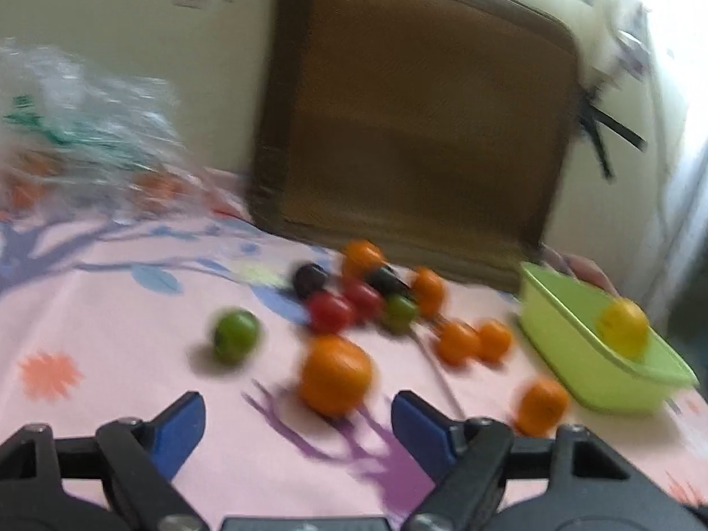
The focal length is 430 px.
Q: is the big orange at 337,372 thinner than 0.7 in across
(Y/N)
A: N
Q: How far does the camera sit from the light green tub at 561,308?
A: It's 11.5 in away.
